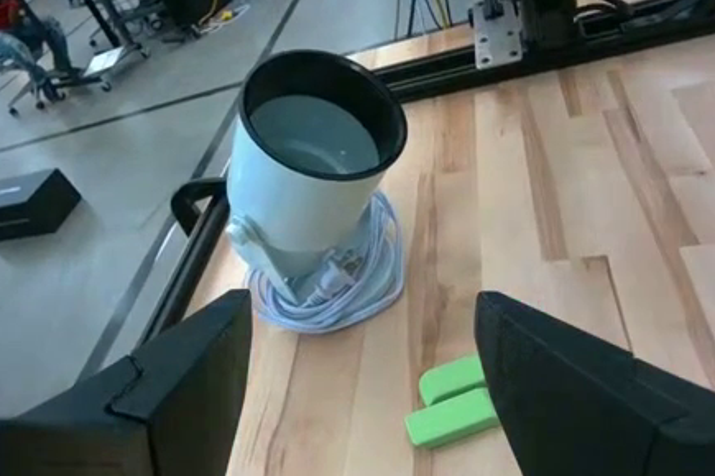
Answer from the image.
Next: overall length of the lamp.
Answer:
It comes to about 8.2 inches.
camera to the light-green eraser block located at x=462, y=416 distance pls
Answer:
Maybe 12.7 inches.
